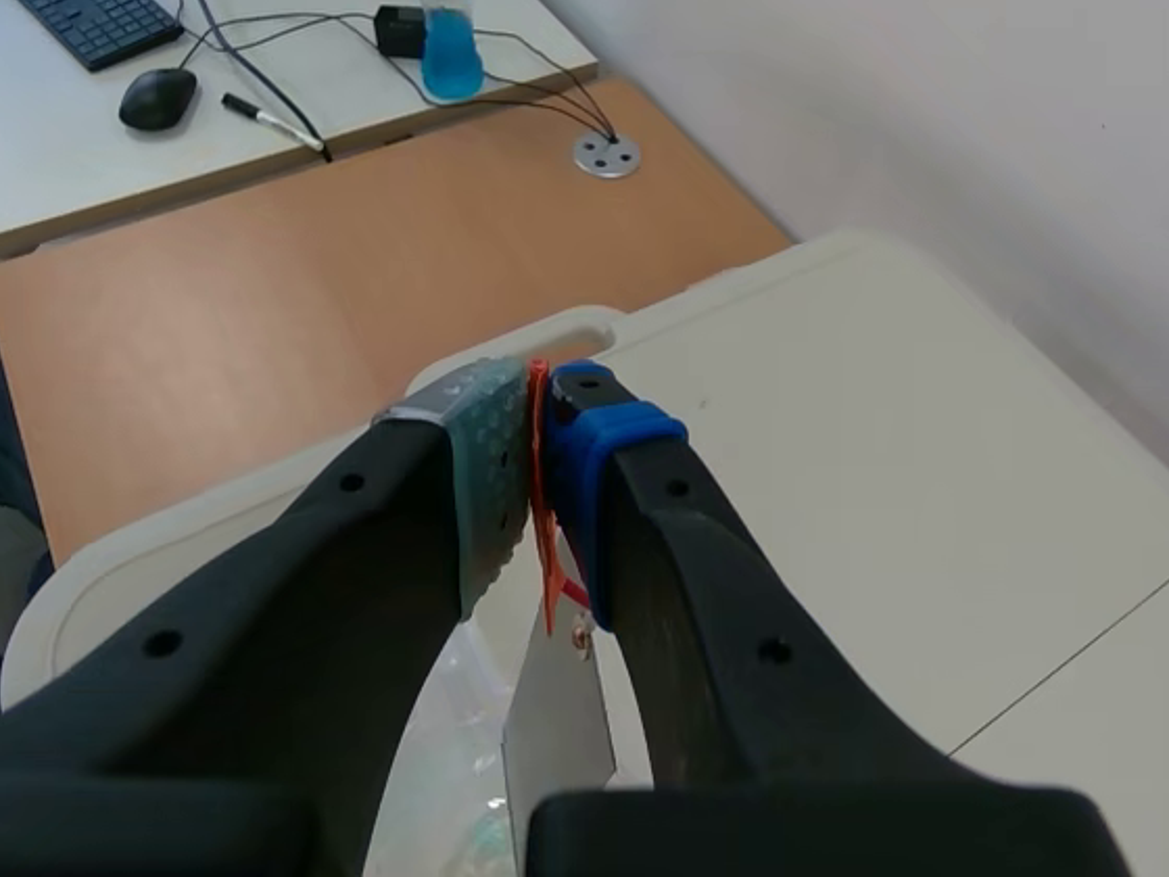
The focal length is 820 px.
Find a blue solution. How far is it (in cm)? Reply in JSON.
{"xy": [449, 67], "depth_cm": 89.6}
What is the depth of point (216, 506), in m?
0.379
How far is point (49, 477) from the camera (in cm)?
62.5
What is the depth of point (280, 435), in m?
0.659
